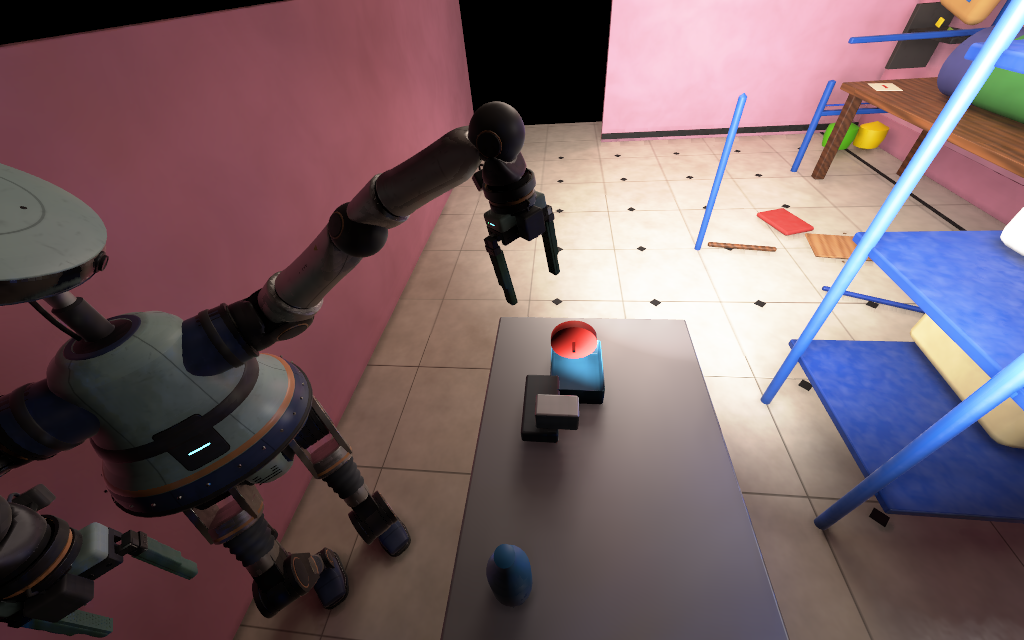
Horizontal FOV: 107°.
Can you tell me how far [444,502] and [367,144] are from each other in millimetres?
1947

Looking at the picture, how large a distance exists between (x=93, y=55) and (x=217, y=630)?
5.582ft

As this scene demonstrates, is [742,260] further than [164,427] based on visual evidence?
Yes

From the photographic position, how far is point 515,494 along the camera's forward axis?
852 mm

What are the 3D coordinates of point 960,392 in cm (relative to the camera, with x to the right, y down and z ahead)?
(161.3, 26.1, 137.1)

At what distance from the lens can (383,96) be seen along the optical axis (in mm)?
2371

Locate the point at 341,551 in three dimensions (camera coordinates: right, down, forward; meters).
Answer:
(-0.675, 0.917, 1.510)

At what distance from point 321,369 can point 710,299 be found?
2269 mm

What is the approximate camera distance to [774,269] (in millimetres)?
2579

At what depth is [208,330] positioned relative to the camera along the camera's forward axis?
0.66m

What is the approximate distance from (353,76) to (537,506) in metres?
2.27

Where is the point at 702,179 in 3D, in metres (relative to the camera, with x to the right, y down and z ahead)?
(1.819, -1.341, 3.639)

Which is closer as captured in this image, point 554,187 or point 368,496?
point 368,496

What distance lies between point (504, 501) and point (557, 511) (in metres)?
0.12

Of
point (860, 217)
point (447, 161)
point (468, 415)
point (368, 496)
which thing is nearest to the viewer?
point (447, 161)

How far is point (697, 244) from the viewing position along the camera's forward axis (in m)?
2.78

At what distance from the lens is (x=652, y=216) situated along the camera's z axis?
320.9 cm

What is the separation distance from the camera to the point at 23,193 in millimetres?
513

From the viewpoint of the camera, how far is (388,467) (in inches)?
68.98

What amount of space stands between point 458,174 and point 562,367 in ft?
2.41

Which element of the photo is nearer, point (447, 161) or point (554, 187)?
point (447, 161)

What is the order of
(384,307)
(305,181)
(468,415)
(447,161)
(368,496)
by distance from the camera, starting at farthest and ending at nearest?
(384,307), (468,415), (305,181), (368,496), (447,161)

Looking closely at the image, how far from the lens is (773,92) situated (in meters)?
4.04
